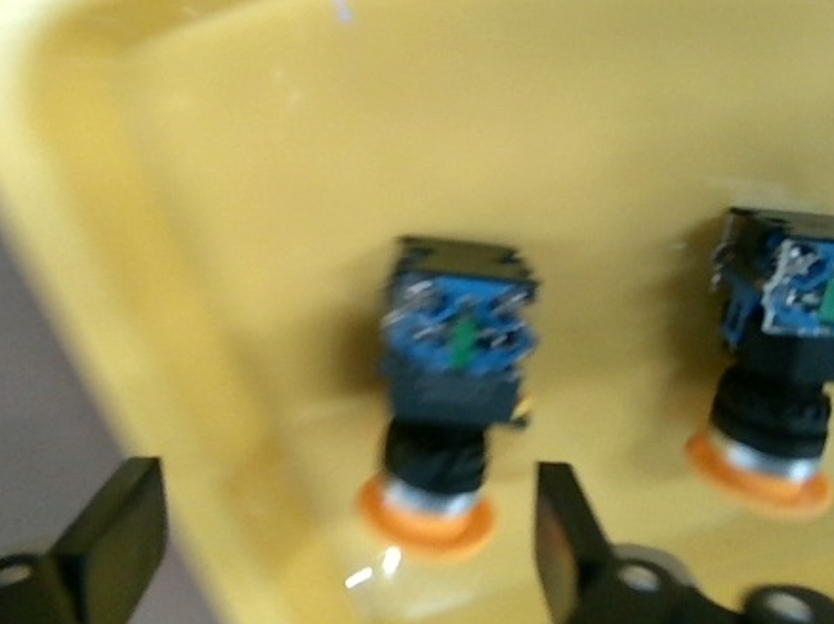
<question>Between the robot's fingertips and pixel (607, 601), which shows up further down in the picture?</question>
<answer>pixel (607, 601)</answer>
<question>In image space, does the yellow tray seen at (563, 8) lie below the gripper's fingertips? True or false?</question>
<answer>false</answer>
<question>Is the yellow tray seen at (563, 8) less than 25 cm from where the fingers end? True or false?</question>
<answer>true</answer>
